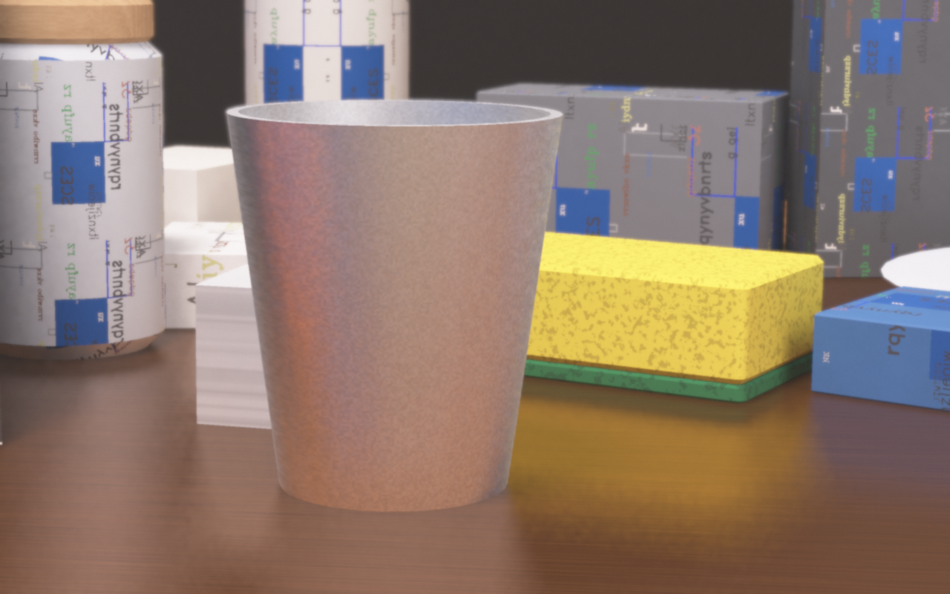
ok so the spot at pixel [924, 6] and the cup at [393, 289], which one is further away from the camera in this shot
Answer:
That's the spot at pixel [924, 6].
depth of the box at [666, 162]
Answer:
Depth: 88.6 cm.
how far is it the box at [666, 162] to the sponge at [672, 317]
Answer:
Estimated: 25.0 cm.
depth of the sponge at [672, 317]
Answer:
Its depth is about 64.5 cm.
What is the distance between the camera and the spot at pixel [542, 453]?
Answer:
57.3 cm, roughly.
Which has the larger distance to the camera, the spot at pixel [557, 181] or the spot at pixel [453, 18]?
Answer:
I'd go with the spot at pixel [453, 18].
